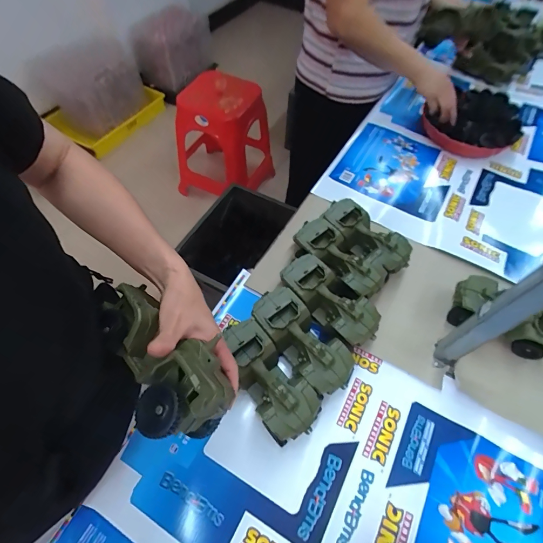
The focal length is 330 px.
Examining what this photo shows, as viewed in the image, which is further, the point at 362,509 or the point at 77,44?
the point at 77,44

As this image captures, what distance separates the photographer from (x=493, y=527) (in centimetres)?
43.8

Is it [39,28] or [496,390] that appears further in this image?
[39,28]

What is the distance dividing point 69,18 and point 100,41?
132mm

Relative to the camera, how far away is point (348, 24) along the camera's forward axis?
0.686 meters

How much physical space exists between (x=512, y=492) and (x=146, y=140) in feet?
6.830

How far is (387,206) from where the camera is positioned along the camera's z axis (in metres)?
0.748

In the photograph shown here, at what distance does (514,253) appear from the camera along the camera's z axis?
0.682 m

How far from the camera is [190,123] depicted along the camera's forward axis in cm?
129.7

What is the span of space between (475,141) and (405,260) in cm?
42.4

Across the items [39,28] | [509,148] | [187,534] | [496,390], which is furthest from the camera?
[39,28]

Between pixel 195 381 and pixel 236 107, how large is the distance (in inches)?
47.85

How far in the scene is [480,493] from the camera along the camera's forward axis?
0.459 metres

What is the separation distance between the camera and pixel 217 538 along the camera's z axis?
42.4cm

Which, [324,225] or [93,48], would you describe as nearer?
[324,225]

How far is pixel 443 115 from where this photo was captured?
80.2 centimetres

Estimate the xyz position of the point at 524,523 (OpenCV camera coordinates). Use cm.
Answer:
(34.0, 33.9, 44.3)

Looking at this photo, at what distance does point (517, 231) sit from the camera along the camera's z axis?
702mm

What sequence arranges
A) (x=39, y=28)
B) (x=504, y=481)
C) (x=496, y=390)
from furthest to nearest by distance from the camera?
1. (x=39, y=28)
2. (x=496, y=390)
3. (x=504, y=481)

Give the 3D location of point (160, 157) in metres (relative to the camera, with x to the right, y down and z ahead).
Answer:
(-0.655, -0.671, 1.936)

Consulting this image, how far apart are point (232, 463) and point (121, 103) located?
5.823 ft

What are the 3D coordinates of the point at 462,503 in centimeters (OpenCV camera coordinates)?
(26.2, 31.8, 45.1)

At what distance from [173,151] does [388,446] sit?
6.118 feet
